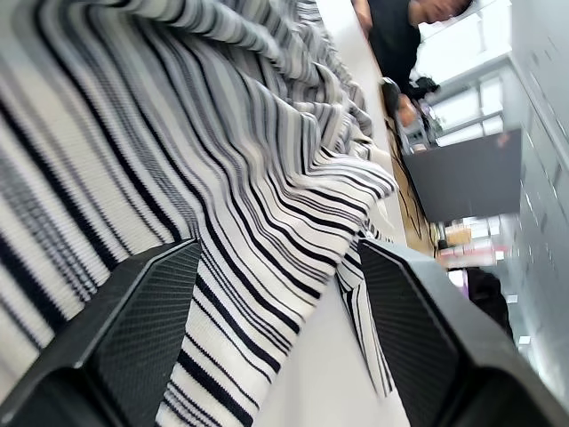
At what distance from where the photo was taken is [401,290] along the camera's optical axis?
2.70 inches

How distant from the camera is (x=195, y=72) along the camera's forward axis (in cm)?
11.3

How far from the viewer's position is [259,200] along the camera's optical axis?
147 mm

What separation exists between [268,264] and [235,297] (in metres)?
0.03

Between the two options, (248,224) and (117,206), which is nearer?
(117,206)

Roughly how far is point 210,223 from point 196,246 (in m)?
0.03

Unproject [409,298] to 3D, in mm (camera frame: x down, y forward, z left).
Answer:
(17, 65, -31)

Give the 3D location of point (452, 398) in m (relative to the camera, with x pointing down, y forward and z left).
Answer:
(0.034, 0.055, -0.035)

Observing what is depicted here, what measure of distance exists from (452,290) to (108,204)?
0.331ft

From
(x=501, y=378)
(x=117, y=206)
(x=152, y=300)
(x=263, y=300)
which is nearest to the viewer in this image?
(x=501, y=378)

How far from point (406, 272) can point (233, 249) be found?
0.08m

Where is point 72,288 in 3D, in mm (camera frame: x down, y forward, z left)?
(17, 77, 60)

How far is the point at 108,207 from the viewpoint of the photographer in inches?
3.43

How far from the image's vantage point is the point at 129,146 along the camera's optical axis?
9.4 cm

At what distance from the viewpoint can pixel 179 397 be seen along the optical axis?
0.09 m

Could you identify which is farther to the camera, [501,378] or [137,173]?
[137,173]

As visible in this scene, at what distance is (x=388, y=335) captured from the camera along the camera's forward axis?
0.259 feet

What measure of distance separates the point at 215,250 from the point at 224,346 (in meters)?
0.04

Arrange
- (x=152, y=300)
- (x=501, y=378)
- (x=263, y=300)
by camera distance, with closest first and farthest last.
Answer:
1. (x=501, y=378)
2. (x=152, y=300)
3. (x=263, y=300)

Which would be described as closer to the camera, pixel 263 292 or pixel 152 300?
pixel 152 300

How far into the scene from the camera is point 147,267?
0.223 ft

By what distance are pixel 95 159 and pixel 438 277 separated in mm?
105

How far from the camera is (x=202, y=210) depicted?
11.4 cm
